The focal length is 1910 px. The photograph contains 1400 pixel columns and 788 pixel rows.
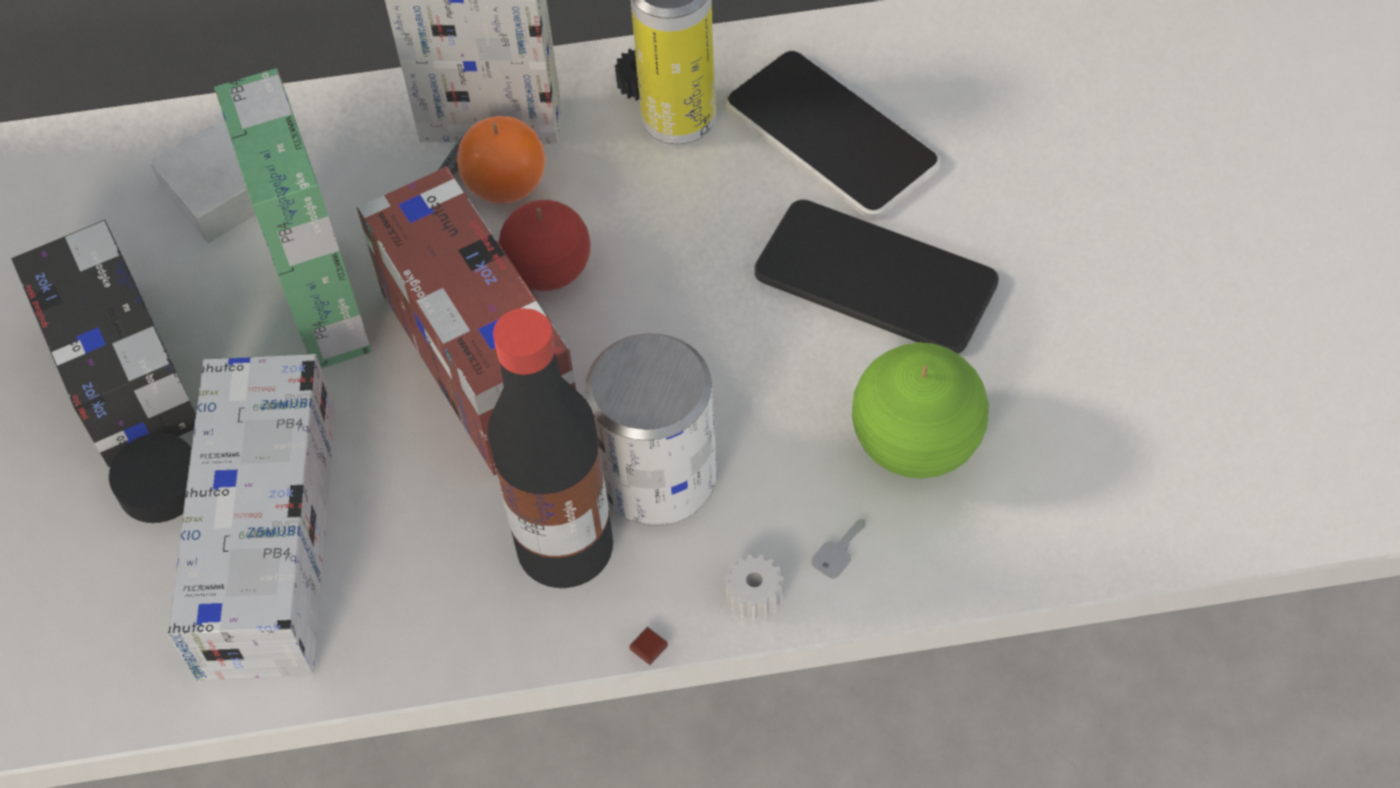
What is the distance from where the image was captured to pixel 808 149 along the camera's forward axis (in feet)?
4.372

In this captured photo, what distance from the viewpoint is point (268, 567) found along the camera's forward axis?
1.105 metres

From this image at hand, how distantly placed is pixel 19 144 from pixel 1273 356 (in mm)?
883

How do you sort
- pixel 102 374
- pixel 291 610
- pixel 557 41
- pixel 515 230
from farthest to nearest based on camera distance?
pixel 557 41 > pixel 515 230 > pixel 102 374 > pixel 291 610

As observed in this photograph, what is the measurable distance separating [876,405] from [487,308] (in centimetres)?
24.3

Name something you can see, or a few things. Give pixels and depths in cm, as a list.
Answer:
- box (254, 519): 112.2 cm

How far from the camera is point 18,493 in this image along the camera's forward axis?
1.213 meters

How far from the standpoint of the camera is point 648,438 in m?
1.094

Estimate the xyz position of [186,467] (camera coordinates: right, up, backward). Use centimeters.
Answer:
(-32.1, -4.6, -119.7)

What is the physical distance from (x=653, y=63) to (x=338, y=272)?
0.853 ft

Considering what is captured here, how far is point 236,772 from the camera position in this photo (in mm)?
1841

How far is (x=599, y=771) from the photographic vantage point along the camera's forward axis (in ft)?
5.998

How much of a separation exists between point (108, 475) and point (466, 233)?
0.886ft

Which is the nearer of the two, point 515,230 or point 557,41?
point 515,230

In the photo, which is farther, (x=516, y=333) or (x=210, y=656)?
(x=210, y=656)

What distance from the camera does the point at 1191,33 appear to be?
1390 millimetres

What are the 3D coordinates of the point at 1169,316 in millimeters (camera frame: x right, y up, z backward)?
(308, 51, -1256)

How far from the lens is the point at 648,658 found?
1.127m
